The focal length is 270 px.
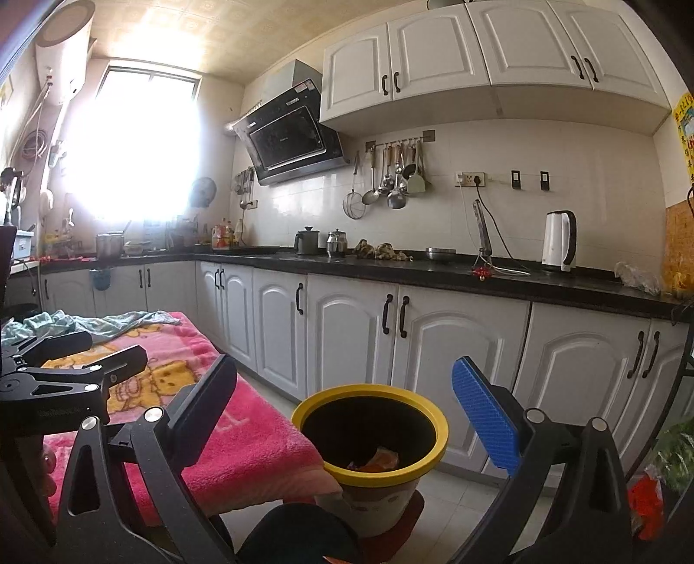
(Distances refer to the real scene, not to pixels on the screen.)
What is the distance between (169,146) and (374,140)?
1.931 m

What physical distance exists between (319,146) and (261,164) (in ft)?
2.148

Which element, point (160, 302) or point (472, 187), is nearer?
point (472, 187)

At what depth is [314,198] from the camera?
1.727 metres

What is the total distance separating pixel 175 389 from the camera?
1.199 ft

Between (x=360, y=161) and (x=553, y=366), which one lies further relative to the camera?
(x=360, y=161)

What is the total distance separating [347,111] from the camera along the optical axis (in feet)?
3.679

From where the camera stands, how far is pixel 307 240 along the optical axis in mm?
1617

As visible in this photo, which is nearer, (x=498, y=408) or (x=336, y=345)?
(x=498, y=408)

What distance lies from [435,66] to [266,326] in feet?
4.796

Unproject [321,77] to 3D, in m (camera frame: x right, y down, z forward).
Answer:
(-0.173, -1.526, 1.518)

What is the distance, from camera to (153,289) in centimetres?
151.8

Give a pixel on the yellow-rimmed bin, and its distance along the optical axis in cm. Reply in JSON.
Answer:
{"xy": [434, 451], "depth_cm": 32.6}

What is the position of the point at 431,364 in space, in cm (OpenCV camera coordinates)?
(25.8, 23.5, 74.1)

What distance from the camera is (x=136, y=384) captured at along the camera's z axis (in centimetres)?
34.5

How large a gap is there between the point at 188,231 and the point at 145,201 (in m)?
0.519

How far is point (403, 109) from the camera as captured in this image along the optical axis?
1049mm

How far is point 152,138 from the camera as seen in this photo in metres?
1.700
